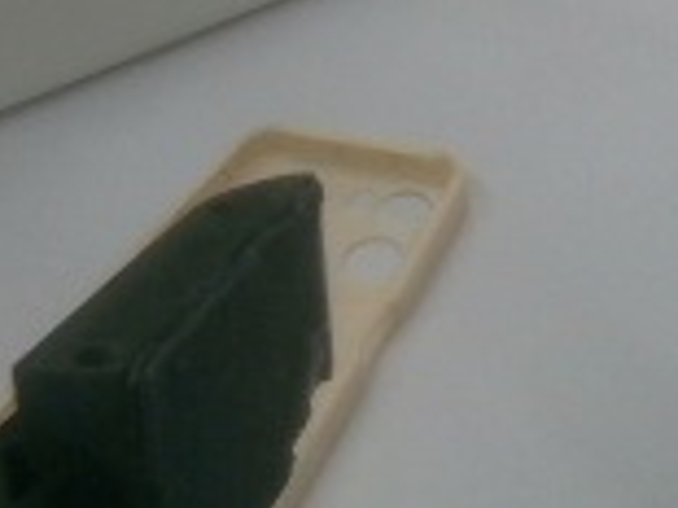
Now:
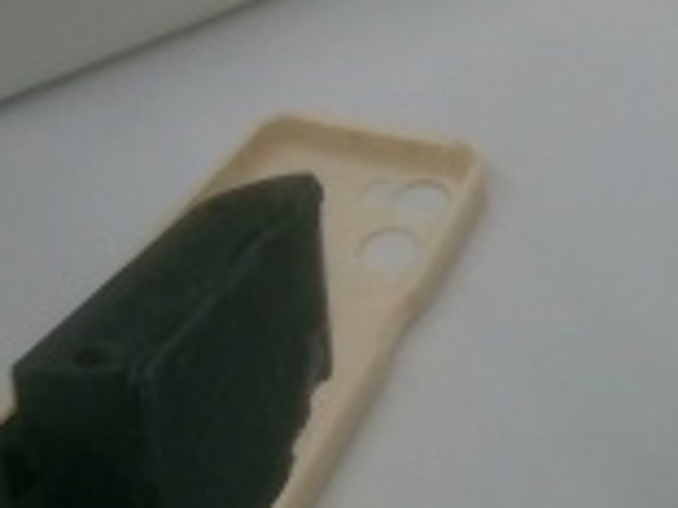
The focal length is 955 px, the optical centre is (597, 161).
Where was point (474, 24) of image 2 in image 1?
[459, 36]
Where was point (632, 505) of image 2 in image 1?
[612, 506]
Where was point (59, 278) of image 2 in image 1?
[47, 288]
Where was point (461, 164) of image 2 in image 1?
[443, 173]
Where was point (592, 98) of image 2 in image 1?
[575, 108]
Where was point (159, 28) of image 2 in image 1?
[147, 42]
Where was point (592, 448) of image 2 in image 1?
[574, 450]
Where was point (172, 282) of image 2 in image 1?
on the gripper
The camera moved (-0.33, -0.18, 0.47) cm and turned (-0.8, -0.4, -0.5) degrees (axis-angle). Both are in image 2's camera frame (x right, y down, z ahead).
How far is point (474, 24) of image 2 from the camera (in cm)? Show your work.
In image 1: (459, 36)
Lens distortion: small
With the camera's turn undone = (459, 36) rotated by (0.8, 0.4, 0.5) degrees = (467, 21)
Disparity in x = 467 - 474 = -7 px, too small to triangulate
Depth by eye ≈ 36.1 cm
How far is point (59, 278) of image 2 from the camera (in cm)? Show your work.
In image 1: (47, 288)
Lens distortion: small
With the camera's turn undone = (47, 288) rotated by (0.8, 0.4, 0.5) degrees = (56, 269)
Disparity in y = 269 - 278 = -9 px, too small to triangulate
Depth by eye ≈ 27.0 cm
